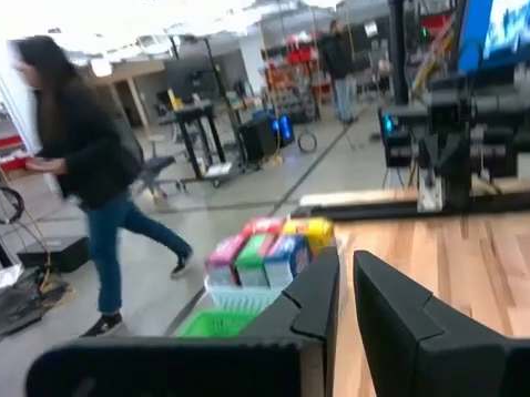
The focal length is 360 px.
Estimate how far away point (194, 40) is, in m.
4.44
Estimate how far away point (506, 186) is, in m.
0.69
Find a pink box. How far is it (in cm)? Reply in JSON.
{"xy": [222, 271], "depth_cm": 48.9}
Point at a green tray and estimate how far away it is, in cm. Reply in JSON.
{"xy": [214, 324], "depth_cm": 49.9}
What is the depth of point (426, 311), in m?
0.07
